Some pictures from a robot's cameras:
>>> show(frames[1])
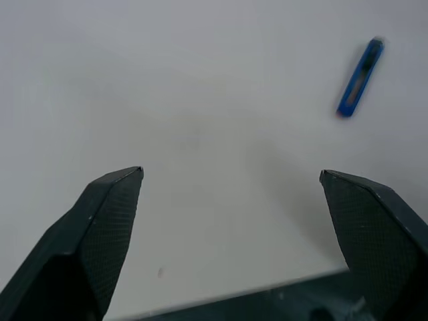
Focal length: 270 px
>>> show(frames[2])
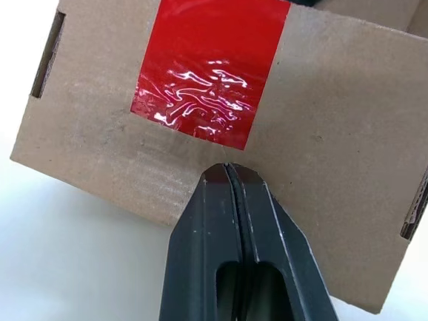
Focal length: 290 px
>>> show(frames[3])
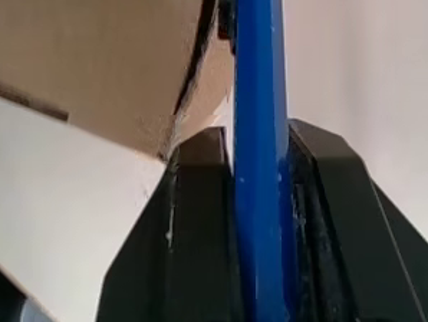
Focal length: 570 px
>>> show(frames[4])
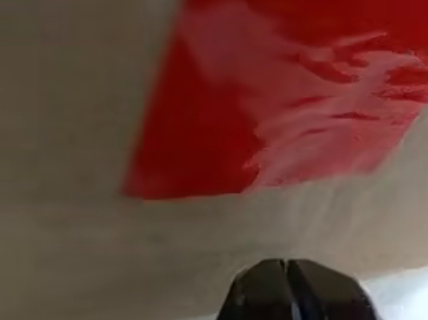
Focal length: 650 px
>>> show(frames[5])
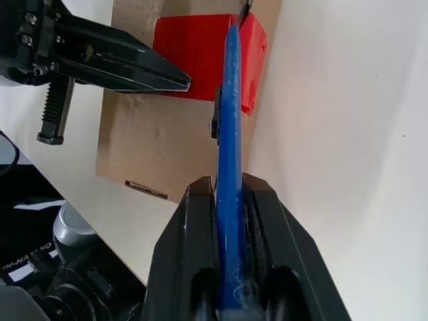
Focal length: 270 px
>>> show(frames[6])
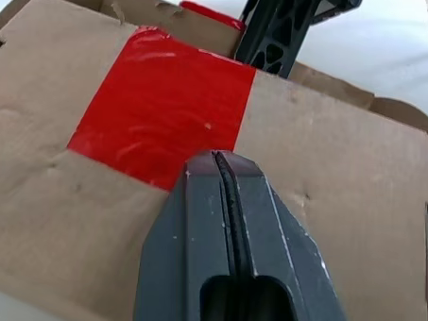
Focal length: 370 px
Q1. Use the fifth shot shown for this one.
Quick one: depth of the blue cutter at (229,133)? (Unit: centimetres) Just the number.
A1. 8.6

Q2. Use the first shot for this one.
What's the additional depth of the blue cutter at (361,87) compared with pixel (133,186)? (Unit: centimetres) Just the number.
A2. 13.3

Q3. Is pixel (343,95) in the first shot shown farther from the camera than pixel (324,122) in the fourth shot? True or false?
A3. True

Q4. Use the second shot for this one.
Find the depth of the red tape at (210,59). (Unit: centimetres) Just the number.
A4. 9.8

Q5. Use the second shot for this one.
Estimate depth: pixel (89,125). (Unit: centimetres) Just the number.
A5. 10.2

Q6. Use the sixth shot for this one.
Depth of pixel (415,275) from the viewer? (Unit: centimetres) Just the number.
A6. 10.2

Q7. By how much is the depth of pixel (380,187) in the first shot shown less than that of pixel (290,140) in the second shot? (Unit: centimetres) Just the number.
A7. 2.3

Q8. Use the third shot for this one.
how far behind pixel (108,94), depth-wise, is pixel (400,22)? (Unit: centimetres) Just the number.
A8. 3.7

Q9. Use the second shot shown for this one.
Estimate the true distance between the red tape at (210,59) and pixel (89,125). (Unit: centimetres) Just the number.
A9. 4.8

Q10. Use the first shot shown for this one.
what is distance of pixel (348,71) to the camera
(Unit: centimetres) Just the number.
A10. 23.5

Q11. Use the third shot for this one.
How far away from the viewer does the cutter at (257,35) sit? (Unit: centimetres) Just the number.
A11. 8.0

